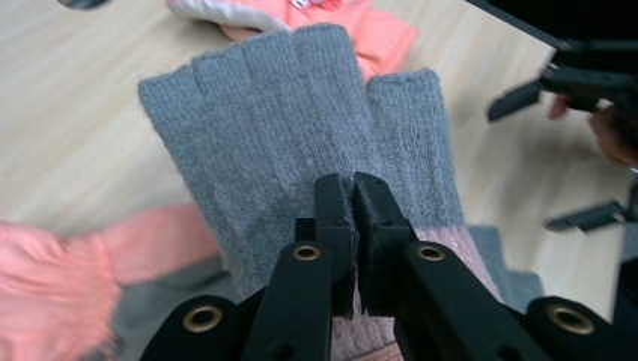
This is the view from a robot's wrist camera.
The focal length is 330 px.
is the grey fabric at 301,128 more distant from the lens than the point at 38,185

nope

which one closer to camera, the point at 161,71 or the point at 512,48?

point at 161,71

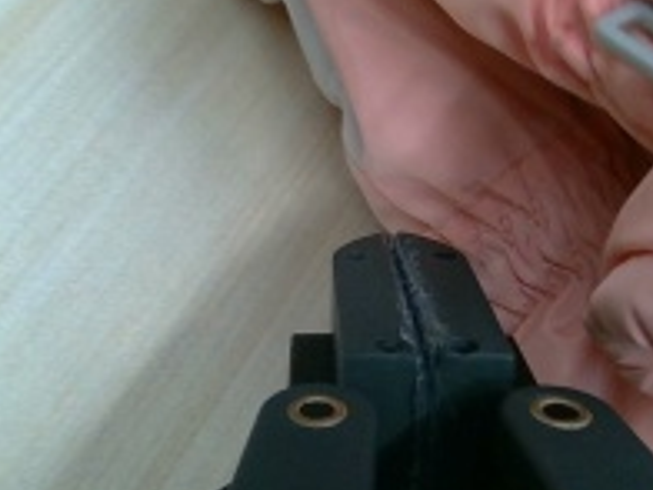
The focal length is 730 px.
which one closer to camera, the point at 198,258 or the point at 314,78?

point at 198,258

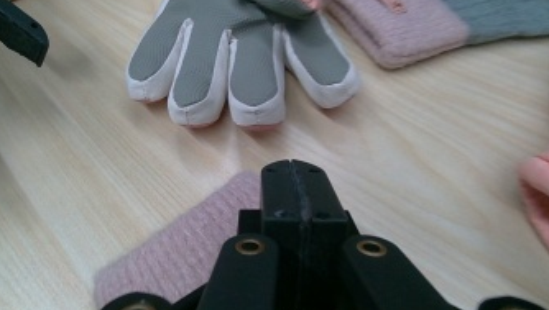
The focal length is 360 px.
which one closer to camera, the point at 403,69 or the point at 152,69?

point at 152,69

